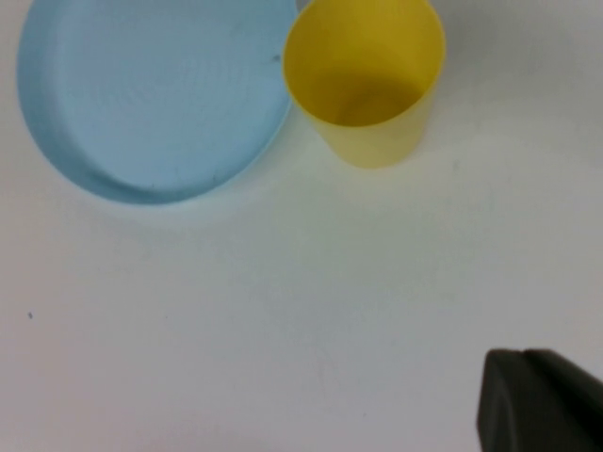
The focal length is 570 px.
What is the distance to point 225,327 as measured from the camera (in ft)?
1.20

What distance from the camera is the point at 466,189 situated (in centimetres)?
35.4

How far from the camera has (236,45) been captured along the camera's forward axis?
402mm

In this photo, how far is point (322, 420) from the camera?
32.9 cm

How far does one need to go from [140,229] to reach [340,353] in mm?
161

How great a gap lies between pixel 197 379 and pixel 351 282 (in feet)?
0.38

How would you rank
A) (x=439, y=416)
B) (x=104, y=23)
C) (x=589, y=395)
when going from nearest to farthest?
(x=589, y=395) < (x=439, y=416) < (x=104, y=23)

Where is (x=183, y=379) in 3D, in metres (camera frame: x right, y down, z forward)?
(-0.070, 0.093, 0.360)

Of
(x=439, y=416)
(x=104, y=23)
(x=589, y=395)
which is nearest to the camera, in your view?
(x=589, y=395)

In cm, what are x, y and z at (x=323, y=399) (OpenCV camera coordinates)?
(1.7, 9.8, 33.3)

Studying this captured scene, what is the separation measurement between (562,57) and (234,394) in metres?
0.29

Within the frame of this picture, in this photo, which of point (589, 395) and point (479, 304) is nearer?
point (589, 395)

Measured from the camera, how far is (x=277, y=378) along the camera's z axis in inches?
13.56

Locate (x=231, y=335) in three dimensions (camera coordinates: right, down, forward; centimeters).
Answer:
(-4.0, 6.6, 36.3)

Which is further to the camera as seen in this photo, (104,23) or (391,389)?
(104,23)

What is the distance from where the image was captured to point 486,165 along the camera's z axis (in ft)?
1.17

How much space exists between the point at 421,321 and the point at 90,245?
0.23m

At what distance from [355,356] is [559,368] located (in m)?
0.24

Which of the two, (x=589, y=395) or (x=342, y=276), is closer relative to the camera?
(x=589, y=395)

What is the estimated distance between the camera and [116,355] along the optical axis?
1.218 ft

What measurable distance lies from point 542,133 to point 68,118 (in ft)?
1.06

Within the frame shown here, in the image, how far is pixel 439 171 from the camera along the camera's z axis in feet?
1.18

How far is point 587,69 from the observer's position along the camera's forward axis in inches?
14.08
